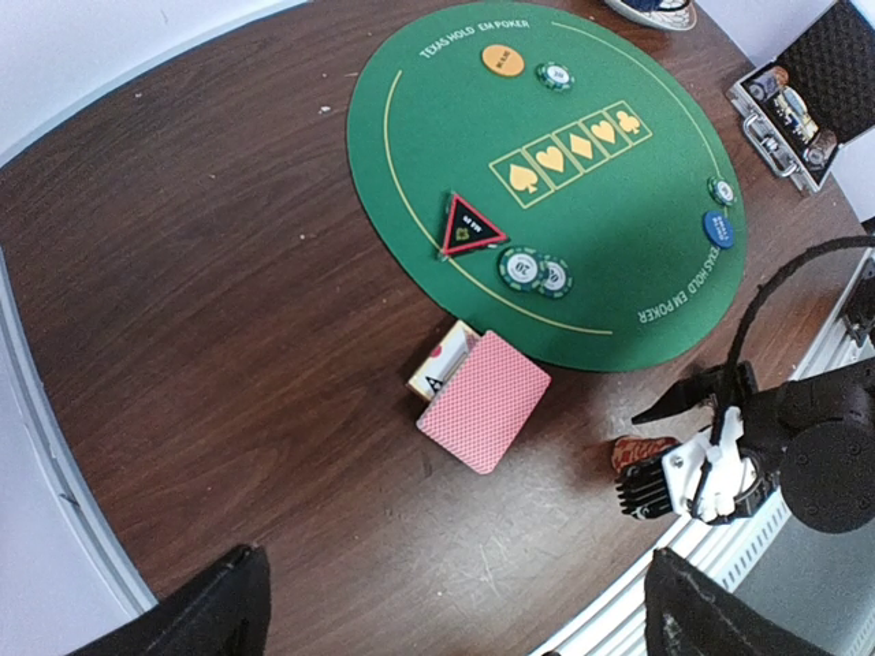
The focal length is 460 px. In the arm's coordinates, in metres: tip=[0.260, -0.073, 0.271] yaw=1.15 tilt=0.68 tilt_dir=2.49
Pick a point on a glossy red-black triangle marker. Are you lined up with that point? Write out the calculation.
Glossy red-black triangle marker: pixel (472, 231)
Going straight down, the gripper lands at: (390, 487)
Offset right in the picture ≈ 0.062 m
Offset up in the picture ≈ 0.214 m
Picture right, in the arm's axes = (cos(yaw), sin(yaw)) = (cos(1.15), sin(1.15)) = (0.408, 0.913)
Picture up, in the arm's axes = (-sin(yaw), cos(yaw)) = (-0.913, 0.408)
Move = offset right × picture right + offset up × picture up = 0.062 × (0.408, 0.913) + 0.214 × (-0.913, 0.408) = (-0.170, 0.144) m
Goal = tip + move = (0.260, -0.073) + (-0.170, 0.144) = (0.090, 0.071) m
Length of the move = √((-0.170)² + 0.144²) = 0.223 m
Lined up (within 0.02 m)? 0.223 ≥ 0.02, so no
